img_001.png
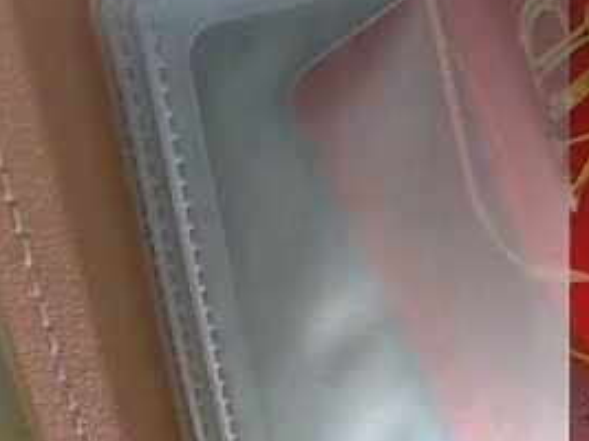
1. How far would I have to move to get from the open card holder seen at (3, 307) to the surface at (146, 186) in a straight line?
0.6 inches
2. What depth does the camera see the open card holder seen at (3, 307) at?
3.0 inches
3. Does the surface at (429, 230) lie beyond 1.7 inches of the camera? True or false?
true
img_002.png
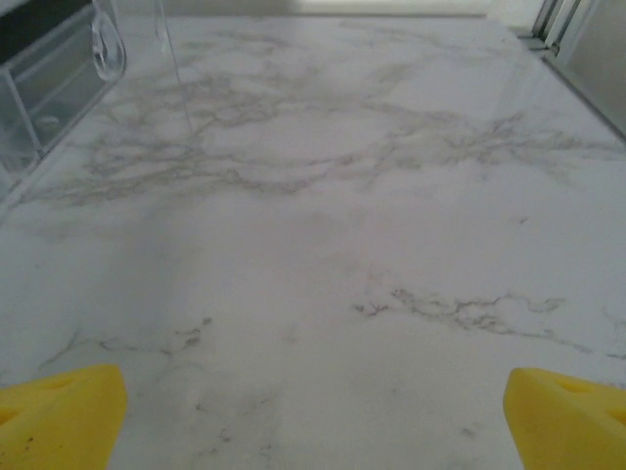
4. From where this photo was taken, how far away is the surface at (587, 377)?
6.1 inches
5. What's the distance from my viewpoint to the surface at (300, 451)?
5.3 inches
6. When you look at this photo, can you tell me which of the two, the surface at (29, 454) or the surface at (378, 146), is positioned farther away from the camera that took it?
the surface at (378, 146)
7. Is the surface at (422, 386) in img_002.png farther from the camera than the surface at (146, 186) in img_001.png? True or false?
true
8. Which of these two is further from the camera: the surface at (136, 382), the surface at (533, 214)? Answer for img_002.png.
the surface at (533, 214)
